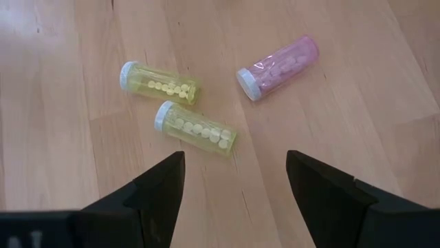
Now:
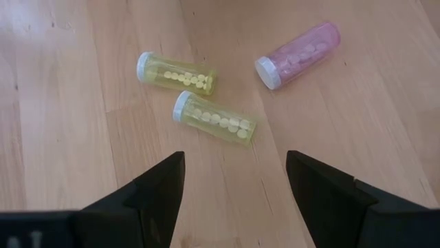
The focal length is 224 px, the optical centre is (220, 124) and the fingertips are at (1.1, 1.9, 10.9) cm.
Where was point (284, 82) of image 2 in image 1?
[264, 94]
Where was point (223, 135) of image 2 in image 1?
[204, 145]
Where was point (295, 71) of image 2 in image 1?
[275, 83]
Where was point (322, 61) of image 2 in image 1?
[303, 73]
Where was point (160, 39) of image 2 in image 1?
[145, 48]
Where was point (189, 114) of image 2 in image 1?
[171, 123]
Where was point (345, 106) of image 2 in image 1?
[324, 117]
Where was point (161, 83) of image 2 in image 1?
[144, 92]
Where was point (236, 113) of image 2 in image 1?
[218, 123]
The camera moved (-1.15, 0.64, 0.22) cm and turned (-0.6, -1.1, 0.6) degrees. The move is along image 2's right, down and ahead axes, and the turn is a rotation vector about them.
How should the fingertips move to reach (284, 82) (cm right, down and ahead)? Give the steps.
Match in image 1: (264, 94)
Lens distortion: small
Without the rotation = (264, 94) rotated by (0.6, 1.1, -0.6) degrees = (268, 91)
Parallax in x = 268 - 284 = -16 px
Pixels from centre = 268 - 220 = 48 px
Depth = (focal length × move right - pixels from centre × move ahead) / parallax = (224 × (-1.15) - 48 × 0.22) / (-16) = (-257.6 - 10.56) / (-16) = -268.16 / (-16) = 16.8 cm
Right of the camera = (x - centre x) × depth / focal length = (284 - 220) × 16.8 / 224 = 4.8 cm
Down from the camera = (y - centre y) × depth / focal length = (82 - 124) × 16.8 / 224 = -3.1 cm
Offset = (right, down, depth) - fingertips = (4.8, -3.1, 16.8) - (1.1, 1.9, 10.9) = (3.7, -5.0, 5.9) cm
Between the fingers? no
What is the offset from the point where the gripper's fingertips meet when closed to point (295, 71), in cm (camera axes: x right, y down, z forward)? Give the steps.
Match in image 1: (275, 83)
Lens distortion: small
Without the rotation = (275, 83) rotated by (0.6, 1.1, -0.6) degrees = (279, 80)
Parallax in x = 279 - 295 = -16 px
Pixels from centre = 279 - 220 = 59 px
Depth = (focal length × move right - pixels from centre × move ahead) / parallax = (224 × (-1.15) - 59 × 0.22) / (-16) = (-257.6 - 12.98) / (-16) = -270.58 / (-16) = 16.9 cm
Right of the camera = (x - centre x) × depth / focal length = (295 - 220) × 16.9 / 224 = 5.7 cm
Down from the camera = (y - centre y) × depth / focal length = (71 - 124) × 16.9 / 224 = -4.0 cm
Offset = (right, down, depth) - fingertips = (5.7, -4.0, 16.9) - (1.1, 1.9, 10.9) = (4.6, -5.9, 6.0) cm
Between the fingers? no
